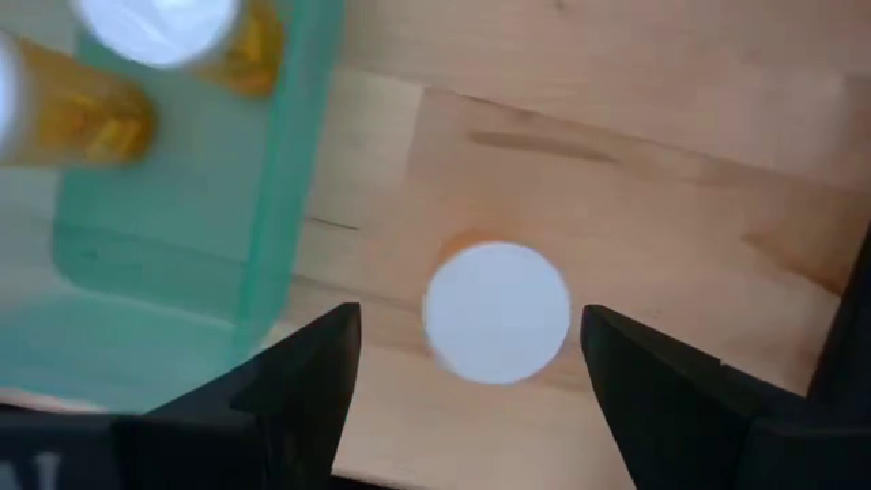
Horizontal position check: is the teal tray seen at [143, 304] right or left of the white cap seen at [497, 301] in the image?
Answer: left
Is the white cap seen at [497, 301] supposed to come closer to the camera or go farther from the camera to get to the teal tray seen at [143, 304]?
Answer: farther
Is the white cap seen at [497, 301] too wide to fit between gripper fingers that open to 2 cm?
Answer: yes
